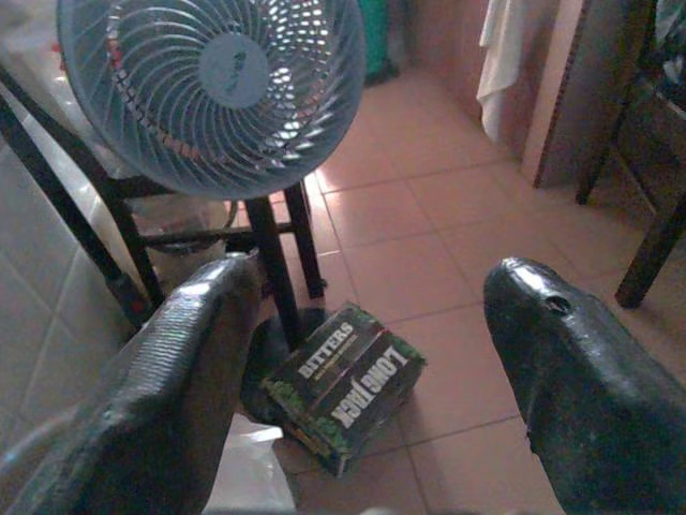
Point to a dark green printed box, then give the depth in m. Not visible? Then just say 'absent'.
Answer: (343, 387), 0.705m
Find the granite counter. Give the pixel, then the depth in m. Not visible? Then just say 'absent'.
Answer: absent
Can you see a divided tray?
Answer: Nope
